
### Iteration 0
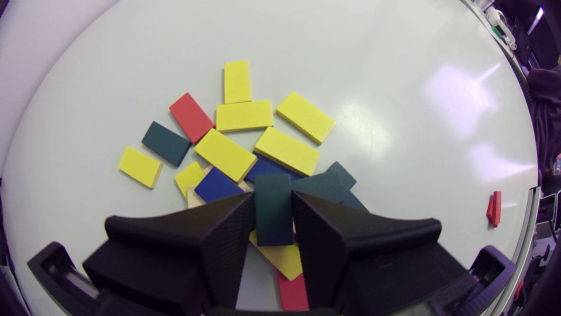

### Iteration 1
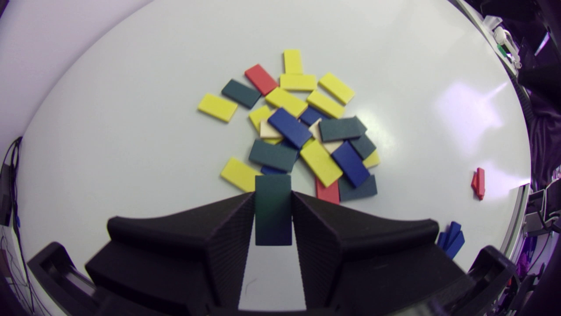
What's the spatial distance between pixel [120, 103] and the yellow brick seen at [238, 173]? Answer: 20.7cm
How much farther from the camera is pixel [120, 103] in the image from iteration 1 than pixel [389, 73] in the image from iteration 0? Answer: 5.7cm
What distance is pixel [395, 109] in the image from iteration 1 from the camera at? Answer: 21.3cm
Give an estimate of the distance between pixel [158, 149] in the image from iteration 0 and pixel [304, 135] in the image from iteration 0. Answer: 11.2cm
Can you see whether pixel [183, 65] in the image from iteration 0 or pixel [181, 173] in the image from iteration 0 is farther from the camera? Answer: pixel [183, 65] in the image from iteration 0
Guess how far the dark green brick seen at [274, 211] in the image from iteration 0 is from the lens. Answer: 12.7cm
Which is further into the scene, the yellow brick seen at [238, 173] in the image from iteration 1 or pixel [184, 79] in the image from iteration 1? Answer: pixel [184, 79] in the image from iteration 1
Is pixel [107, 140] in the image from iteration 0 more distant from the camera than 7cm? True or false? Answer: true
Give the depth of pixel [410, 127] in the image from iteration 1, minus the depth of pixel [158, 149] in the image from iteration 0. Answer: 6.9cm
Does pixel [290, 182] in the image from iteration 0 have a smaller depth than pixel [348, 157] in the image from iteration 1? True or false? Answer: true
